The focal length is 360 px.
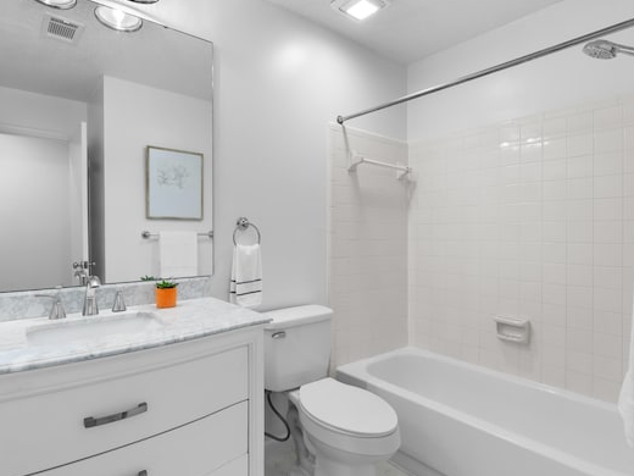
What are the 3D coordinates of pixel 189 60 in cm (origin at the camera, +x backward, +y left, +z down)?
(-161, 59, -81)

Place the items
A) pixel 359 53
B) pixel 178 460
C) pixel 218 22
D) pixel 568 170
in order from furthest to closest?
pixel 359 53, pixel 568 170, pixel 218 22, pixel 178 460

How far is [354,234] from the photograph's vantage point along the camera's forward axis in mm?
2320

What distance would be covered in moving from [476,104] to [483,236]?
84 cm

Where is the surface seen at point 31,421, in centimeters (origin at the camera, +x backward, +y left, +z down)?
(-81, 67, 43)

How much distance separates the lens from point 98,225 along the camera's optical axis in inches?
54.3

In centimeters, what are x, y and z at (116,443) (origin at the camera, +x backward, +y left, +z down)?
(-93, 53, 54)

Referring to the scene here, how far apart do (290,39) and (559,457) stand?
226 centimetres

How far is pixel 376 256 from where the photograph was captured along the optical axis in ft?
8.06

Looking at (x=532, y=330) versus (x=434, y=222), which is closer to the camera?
(x=532, y=330)

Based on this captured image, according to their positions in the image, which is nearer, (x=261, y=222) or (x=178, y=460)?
(x=178, y=460)

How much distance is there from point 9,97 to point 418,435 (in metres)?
2.25

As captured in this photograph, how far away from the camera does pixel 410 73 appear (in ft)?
8.99

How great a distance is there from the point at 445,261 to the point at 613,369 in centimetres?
98

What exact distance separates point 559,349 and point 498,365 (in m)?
0.35

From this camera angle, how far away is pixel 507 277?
225 cm

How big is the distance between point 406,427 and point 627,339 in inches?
44.8

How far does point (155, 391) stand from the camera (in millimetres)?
999

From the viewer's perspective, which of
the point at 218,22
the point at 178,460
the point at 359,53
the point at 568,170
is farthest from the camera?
the point at 359,53

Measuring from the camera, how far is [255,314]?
1309 mm

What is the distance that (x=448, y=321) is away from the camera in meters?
2.50

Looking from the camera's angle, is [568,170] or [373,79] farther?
[373,79]

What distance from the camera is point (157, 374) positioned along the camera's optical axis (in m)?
1.00
